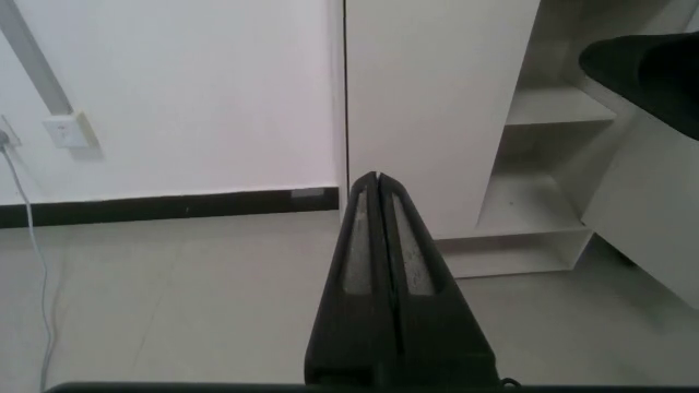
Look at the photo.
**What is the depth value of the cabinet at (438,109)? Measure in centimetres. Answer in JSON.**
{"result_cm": 52.0}

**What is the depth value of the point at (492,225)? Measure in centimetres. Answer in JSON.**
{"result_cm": 72.8}

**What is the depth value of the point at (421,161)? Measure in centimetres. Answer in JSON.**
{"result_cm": 57.5}

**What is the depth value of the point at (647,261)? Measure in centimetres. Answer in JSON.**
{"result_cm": 62.5}

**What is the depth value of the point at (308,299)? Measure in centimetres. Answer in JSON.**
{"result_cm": 74.7}

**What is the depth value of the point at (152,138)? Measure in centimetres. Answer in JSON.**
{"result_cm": 78.1}

